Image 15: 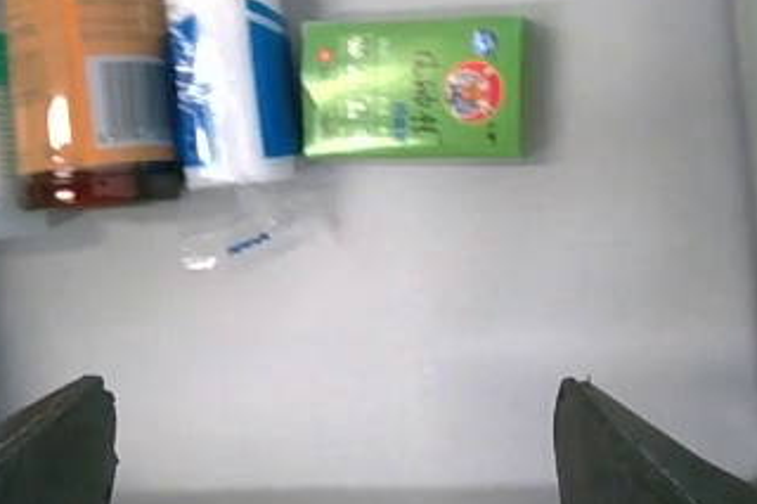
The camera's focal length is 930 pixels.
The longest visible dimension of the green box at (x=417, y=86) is 5.7 centimeters.
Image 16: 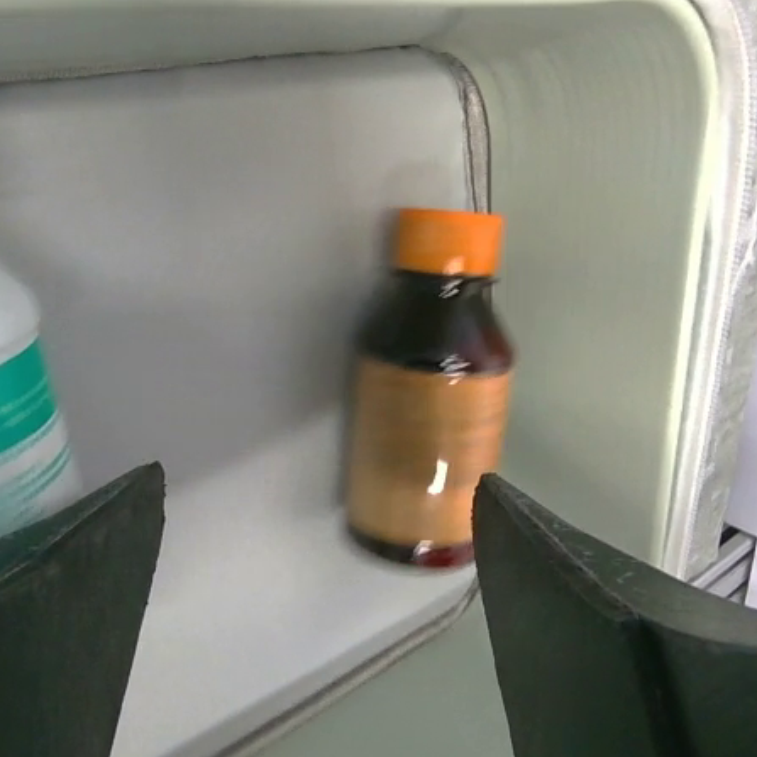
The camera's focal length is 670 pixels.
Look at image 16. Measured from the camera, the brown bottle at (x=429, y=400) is 18.1 centimeters away.
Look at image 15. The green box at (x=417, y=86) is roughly 3.4 centimeters across.
